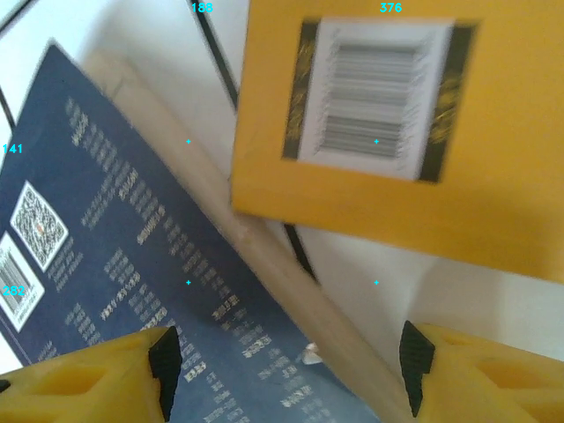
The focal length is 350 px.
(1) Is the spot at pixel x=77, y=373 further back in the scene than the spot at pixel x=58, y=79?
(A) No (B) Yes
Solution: A
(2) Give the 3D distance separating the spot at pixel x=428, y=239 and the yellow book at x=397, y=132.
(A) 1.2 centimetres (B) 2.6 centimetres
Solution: B
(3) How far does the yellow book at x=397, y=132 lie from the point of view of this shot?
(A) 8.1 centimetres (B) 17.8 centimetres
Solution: A
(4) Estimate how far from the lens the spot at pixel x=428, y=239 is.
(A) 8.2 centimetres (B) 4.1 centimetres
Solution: A
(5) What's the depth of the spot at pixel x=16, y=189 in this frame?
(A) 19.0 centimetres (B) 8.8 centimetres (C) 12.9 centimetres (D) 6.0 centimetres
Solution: C
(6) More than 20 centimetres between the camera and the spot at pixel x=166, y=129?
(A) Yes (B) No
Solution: B
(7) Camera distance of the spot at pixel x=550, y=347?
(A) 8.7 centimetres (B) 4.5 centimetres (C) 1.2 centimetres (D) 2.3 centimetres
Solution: A
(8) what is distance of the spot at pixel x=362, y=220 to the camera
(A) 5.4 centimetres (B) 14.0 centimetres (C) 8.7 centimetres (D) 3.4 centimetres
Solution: C
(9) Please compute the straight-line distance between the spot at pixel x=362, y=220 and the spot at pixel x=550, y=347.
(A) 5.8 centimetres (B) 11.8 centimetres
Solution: A
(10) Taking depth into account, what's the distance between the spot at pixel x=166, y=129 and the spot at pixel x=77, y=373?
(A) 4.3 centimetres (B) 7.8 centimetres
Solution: B
